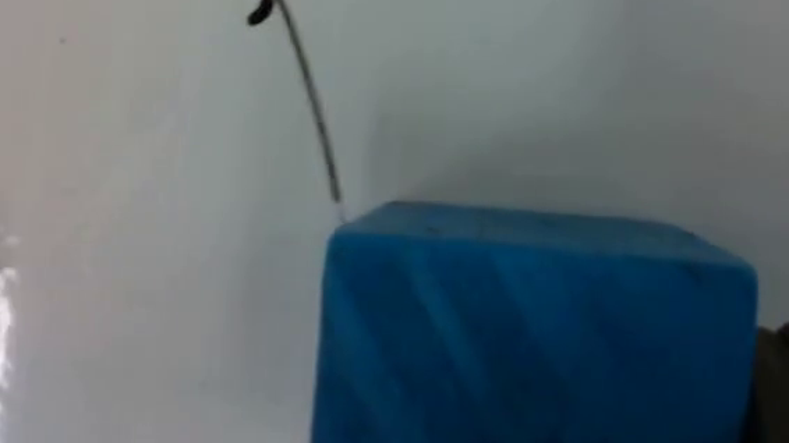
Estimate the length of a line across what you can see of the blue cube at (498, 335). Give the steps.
Real size ≈ 5.0 cm
Edges: (319, 335), (756, 335)
Size in pixels = 756 - 319 = 437 px
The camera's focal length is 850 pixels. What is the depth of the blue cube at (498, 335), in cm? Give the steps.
Distance = focal length × real size / size in pixels = 850 × 5.0 / 437 = 9.7 cm
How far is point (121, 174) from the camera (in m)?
0.16
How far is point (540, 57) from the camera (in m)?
0.15
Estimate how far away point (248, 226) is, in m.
0.16
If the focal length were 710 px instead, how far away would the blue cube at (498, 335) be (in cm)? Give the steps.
Distance = focal length × real size / size in pixels = 710 × 5.0 / 437 = 8.1 cm
